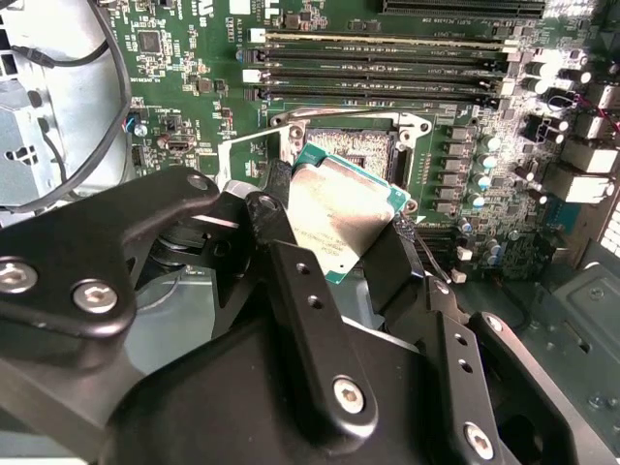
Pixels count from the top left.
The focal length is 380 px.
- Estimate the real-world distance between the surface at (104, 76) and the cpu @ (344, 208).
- 7.4 in or so.
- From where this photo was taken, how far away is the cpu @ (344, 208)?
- 5.7 in, roughly.
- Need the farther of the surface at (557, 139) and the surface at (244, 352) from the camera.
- That's the surface at (557, 139).
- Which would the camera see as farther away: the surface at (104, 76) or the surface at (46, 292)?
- Farther: the surface at (104, 76)
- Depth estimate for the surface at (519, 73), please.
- Somewhere near 9.1 in.
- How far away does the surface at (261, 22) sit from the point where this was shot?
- About 8.6 in from the camera.
